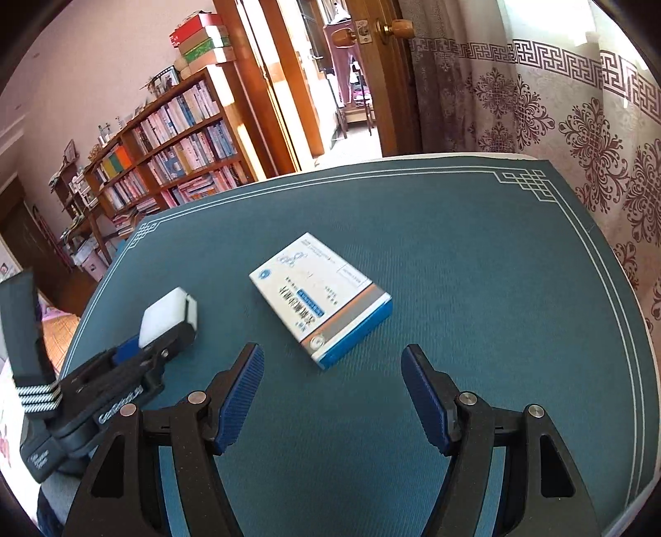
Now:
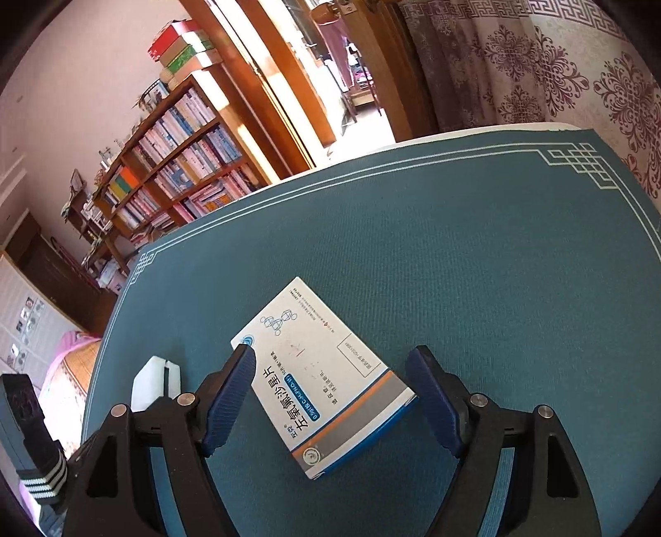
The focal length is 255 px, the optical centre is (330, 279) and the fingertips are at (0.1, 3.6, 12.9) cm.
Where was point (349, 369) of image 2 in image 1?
[346, 283]
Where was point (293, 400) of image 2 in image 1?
[304, 305]
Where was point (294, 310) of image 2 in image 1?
[304, 252]
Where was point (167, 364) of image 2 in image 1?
[187, 297]
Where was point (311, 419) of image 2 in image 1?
[317, 316]
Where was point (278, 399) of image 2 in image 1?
[291, 307]
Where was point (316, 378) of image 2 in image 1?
[322, 290]
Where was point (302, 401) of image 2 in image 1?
[311, 305]
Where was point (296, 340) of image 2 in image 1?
[306, 269]
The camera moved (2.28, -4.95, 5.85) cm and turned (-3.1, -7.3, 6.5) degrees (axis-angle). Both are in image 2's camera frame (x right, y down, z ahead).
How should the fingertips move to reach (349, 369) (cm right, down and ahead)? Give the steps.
Match in image 1: (346, 283)
Lens distortion: small
With the camera's turn undone = (346, 283) rotated by (3.1, 7.3, -6.5) degrees = (379, 265)
Shift in y = 265 - 369 = -104 px
Pixels from centre = 265 - 279 = -14 px
Depth = (focal length * move down - pixels from centre * move ahead) / shift = (255 * (-4.95) - (-14) * 5.85) / (-104) = (-1262.25 - (-81.9)) / (-104) = -1180.35 / (-104) = 11.3 cm
Right of the camera: about 0.9 cm
Down from the camera: about 4.2 cm
Offset = (right, down, depth) - fingertips = (0.9, 4.2, 11.3) - (0.1, 3.6, 12.9) = (0.8, 0.6, -1.6) cm
Is that point where the fingertips would close? yes
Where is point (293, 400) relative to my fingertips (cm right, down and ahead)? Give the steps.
Match in image 1: (304, 305)
Lens distortion: too large to triangulate
Estimated depth: about 11.9 cm
Right of the camera: about -1.9 cm
Down from the camera: about 6.2 cm
Offset = (right, down, depth) - fingertips = (-1.9, 6.2, 11.9) - (0.1, 3.6, 12.9) = (-2.0, 2.6, -1.0) cm
Is that point where the fingertips would close? no
